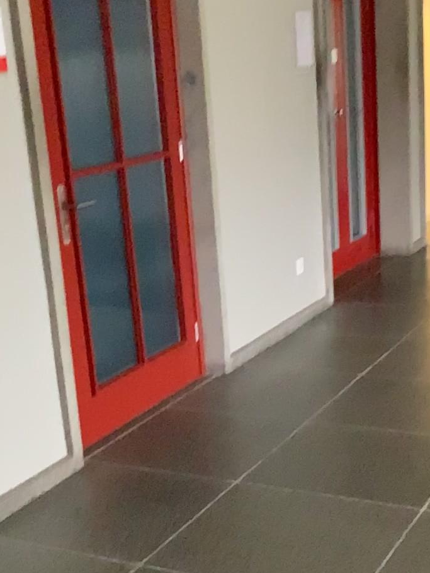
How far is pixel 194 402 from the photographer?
177 inches

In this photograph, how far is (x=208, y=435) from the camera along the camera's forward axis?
13.3 ft

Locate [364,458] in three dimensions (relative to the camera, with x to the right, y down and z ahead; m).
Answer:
(0.56, 0.64, 3.72)

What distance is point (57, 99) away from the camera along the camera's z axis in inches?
149

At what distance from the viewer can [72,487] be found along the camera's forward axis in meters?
3.64

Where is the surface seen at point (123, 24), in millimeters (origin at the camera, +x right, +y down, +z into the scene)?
(-384, -1094, 4282)

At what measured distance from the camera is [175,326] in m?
4.74

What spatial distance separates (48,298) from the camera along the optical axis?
147 inches

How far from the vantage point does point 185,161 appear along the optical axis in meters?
4.72

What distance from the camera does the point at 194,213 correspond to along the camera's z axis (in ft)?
15.6

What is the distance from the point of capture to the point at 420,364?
4763mm
